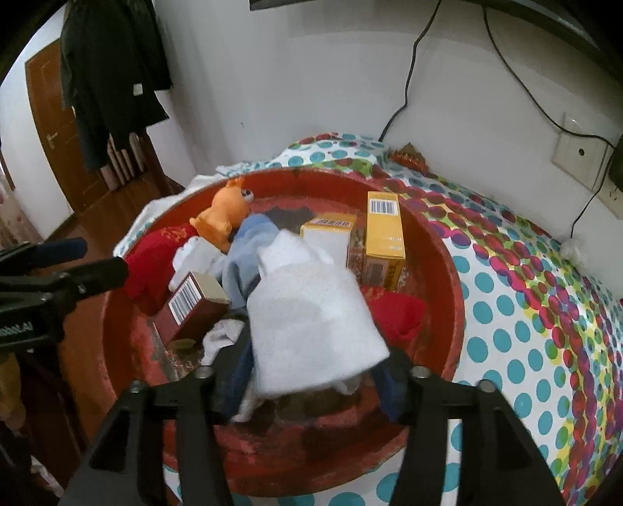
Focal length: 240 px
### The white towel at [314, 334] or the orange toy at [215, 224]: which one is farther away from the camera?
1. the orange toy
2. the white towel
1.

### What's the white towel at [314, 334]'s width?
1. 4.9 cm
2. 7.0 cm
1.

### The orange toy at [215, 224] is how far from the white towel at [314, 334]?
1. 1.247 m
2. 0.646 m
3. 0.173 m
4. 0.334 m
3.

